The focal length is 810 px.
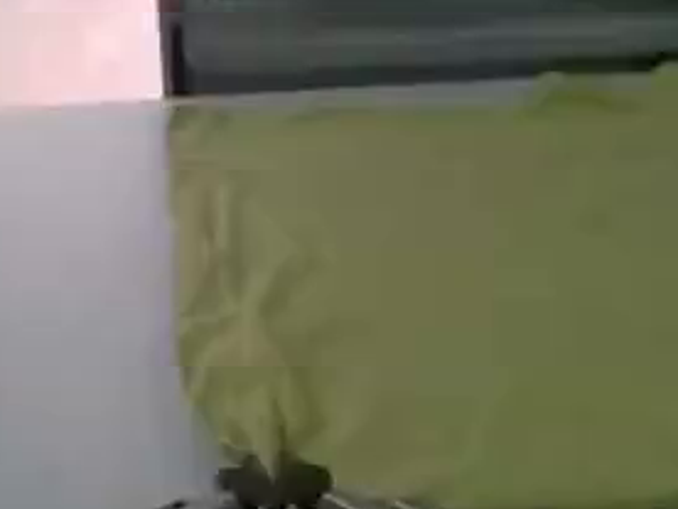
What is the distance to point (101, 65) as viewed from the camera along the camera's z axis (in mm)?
1669

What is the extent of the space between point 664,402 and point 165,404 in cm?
15.7

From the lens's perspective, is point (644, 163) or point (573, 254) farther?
point (644, 163)

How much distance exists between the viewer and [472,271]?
35.4cm

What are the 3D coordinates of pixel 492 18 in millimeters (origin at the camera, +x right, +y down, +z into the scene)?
(235, -372, 1339)

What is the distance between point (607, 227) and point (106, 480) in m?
0.273

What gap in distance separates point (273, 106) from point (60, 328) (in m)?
0.326

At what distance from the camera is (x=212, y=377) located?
0.270 meters

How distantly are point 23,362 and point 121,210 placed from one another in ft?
0.488

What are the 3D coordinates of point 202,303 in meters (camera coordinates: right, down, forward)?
(-0.055, 0.019, 0.316)

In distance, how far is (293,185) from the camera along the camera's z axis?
0.444 meters

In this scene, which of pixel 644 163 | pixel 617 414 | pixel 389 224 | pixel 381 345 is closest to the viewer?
pixel 617 414

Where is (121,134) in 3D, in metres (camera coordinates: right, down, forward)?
(-0.149, -0.082, 0.538)

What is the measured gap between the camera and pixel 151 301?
32.1cm

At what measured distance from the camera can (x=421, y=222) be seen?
401mm

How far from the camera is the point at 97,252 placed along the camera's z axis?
0.365 meters

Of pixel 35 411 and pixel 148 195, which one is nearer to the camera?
pixel 35 411

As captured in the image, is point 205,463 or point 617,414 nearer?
point 205,463

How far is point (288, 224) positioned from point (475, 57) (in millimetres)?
906

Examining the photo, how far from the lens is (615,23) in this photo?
130.7 centimetres

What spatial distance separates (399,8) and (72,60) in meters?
0.708

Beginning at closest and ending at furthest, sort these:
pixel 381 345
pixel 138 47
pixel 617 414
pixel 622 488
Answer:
pixel 622 488 → pixel 617 414 → pixel 381 345 → pixel 138 47

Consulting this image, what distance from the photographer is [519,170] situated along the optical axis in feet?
1.565
